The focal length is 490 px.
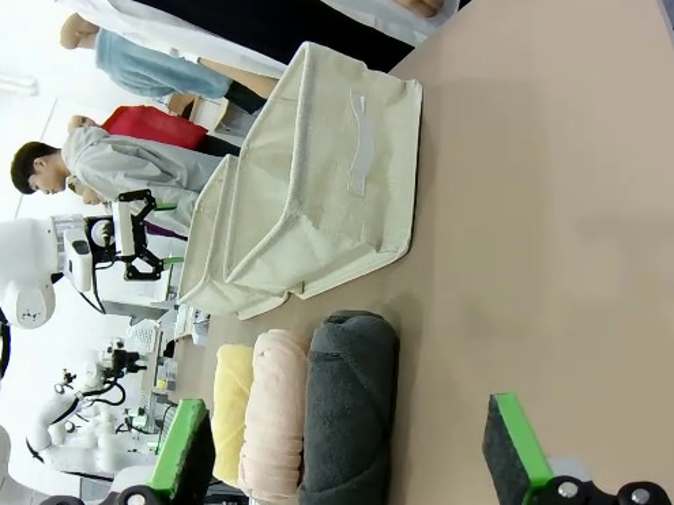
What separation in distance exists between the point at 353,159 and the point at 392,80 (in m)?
0.109

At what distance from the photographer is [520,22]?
0.406 meters

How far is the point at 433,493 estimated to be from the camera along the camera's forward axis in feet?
1.190

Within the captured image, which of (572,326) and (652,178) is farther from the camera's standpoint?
(572,326)

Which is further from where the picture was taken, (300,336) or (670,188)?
(300,336)

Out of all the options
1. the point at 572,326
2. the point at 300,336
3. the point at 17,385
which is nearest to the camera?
the point at 572,326

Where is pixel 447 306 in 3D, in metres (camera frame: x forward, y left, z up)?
(0.412, -0.094, -0.046)

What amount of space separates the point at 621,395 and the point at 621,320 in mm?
45

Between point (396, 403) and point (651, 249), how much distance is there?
271 mm

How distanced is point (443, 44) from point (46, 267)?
0.612 m

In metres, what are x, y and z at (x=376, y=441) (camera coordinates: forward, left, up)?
(0.407, -0.034, -0.164)

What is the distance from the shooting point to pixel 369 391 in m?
0.411

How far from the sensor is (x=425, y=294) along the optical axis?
446 millimetres

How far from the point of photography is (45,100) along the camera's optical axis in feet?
13.413

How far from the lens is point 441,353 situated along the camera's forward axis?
403mm

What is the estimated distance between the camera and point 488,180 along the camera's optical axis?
1.320 ft

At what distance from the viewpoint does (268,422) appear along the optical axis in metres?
0.563
